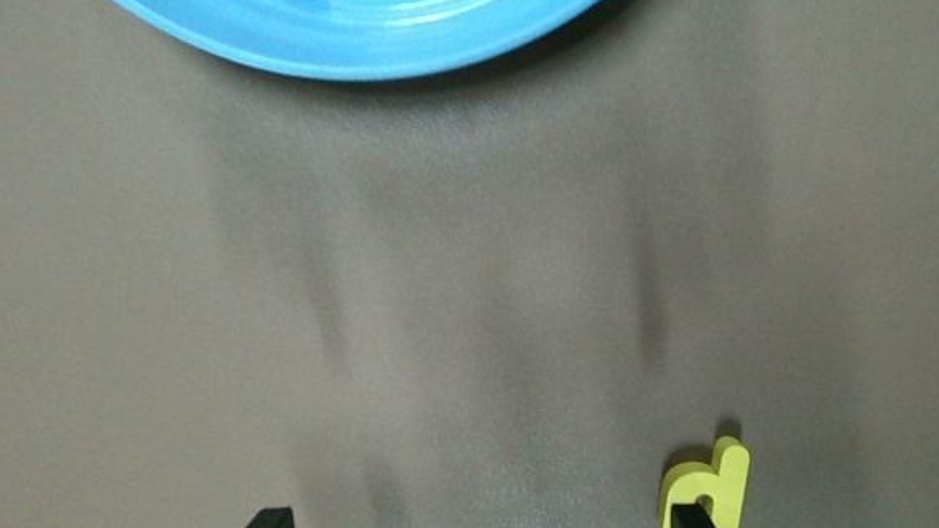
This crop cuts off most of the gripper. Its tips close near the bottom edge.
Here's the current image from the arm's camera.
Counting only the direction the gripper points, the blue plate at column 492, row 9 is ahead of the jaw tips by 0.9 centimeters.
In its own frame, the gripper should go toward the blue plate at column 492, row 9 by 0.2 centimeters to the right and 12.8 centimeters up.
